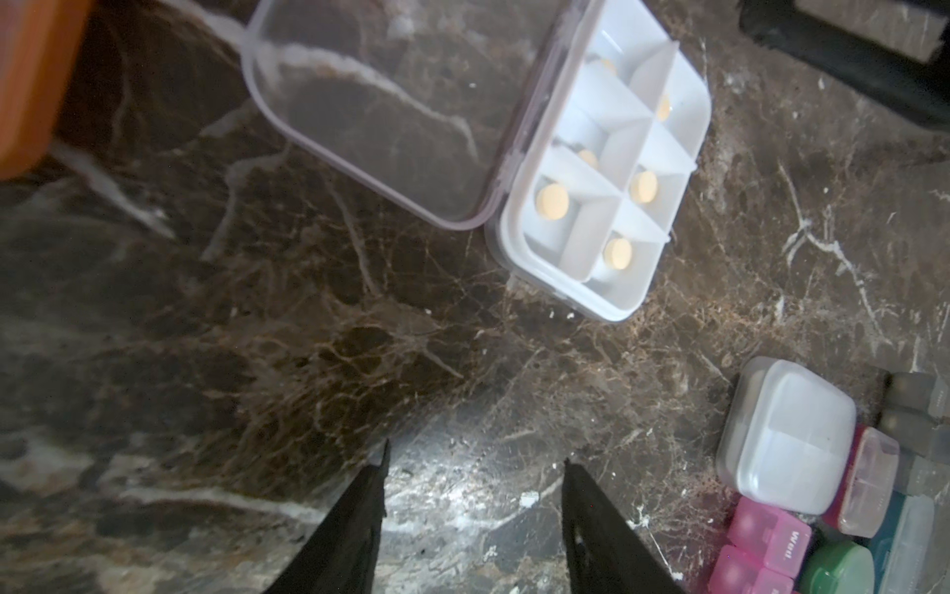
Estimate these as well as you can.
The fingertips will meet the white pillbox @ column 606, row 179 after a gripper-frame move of 4.3 cm right, 7.1 cm up and 4.8 cm forward.
